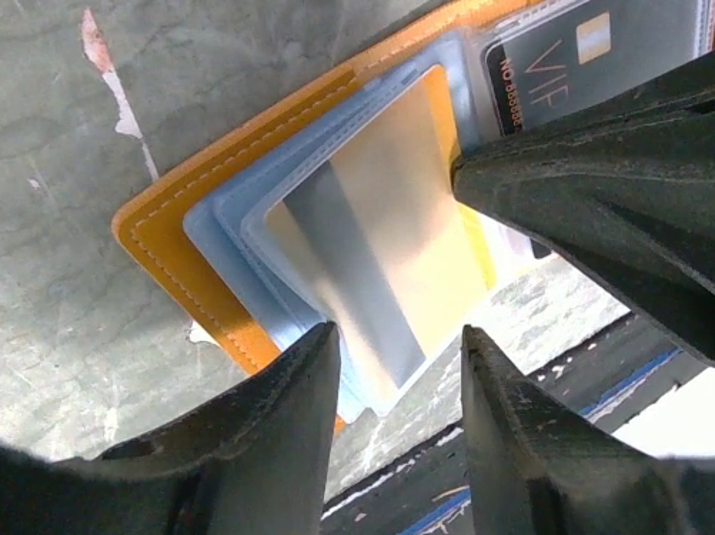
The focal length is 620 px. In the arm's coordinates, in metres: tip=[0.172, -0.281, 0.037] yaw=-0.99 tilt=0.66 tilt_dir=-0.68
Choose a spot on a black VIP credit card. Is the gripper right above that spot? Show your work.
Black VIP credit card: at (563, 63)
Going straight down, the gripper lands at: (354, 287)
Offset right in the picture ≈ 0.052 m
Offset up in the picture ≈ 0.053 m
Picture right, in the arm's axes = (cos(yaw), sin(yaw)) = (cos(-0.99), sin(-0.99)) = (0.549, -0.836)
Picture up, in the arm's axes = (-sin(yaw), cos(yaw)) = (0.836, 0.549)
Move = offset right * picture right + offset up * picture up = 0.052 * (0.549, -0.836) + 0.053 * (0.836, 0.549) = (0.073, -0.014) m
Target = tip + move = (0.172, -0.281) + (0.073, -0.014) = (0.245, -0.295) m
Length of the move = sqrt(0.073^2 + (-0.014)^2) = 0.074 m
Lined up (within 0.02 m)? 0.074 >= 0.02, so no
